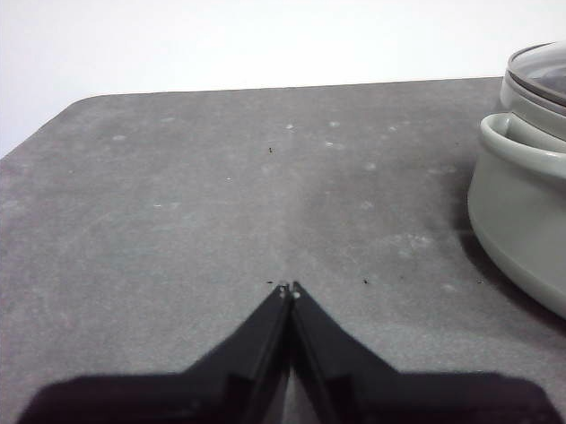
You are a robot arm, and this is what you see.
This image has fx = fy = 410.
more distant of the spot at 303,281 / the spot at 120,55:
The spot at 120,55.
the spot at 418,202 ↔ the spot at 120,55 distance:
58cm.
distance the spot at 283,146 to the spot at 303,281:
25cm.
